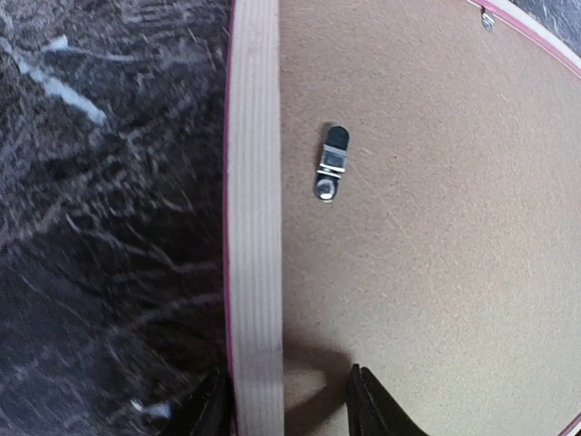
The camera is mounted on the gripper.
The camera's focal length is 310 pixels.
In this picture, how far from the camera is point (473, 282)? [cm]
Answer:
Around 11.1 centimetres
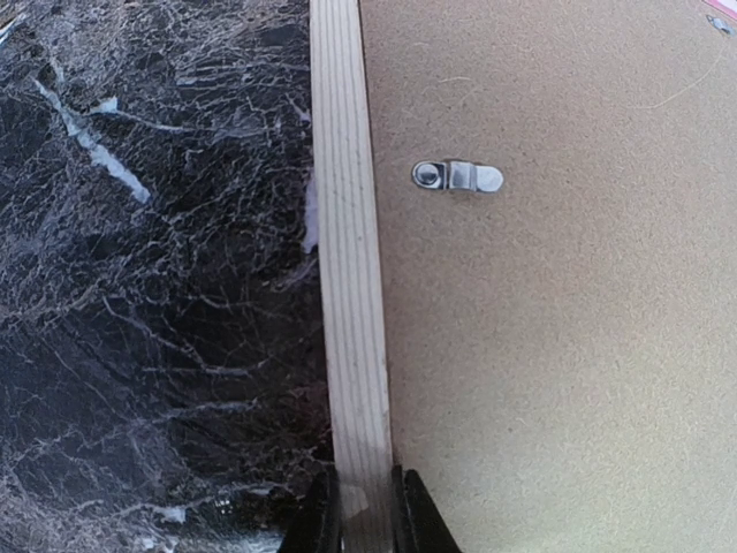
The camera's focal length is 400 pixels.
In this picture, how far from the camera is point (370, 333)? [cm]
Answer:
Around 9.8 centimetres
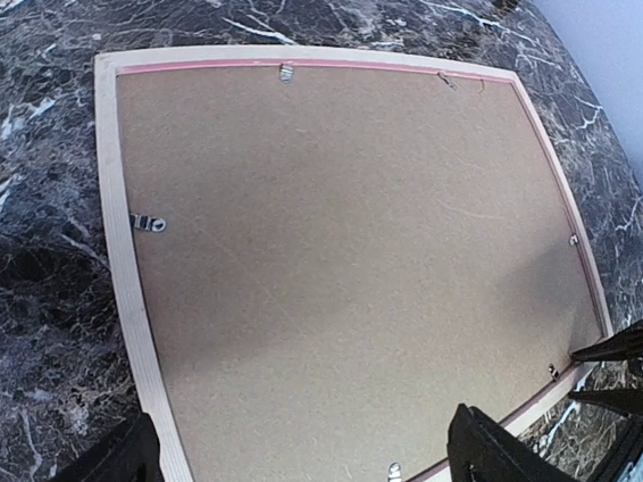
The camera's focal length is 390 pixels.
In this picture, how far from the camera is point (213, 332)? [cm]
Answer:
Around 20.9 centimetres
